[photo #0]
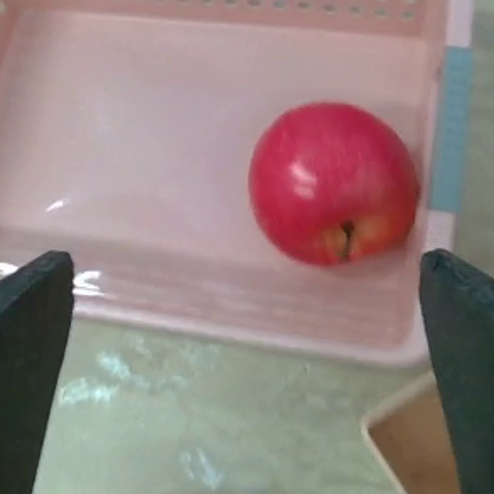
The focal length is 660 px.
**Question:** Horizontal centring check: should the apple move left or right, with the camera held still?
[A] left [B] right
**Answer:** A

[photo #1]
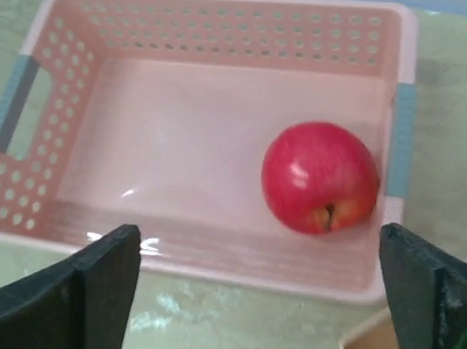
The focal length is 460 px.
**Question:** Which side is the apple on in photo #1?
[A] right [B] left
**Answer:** A

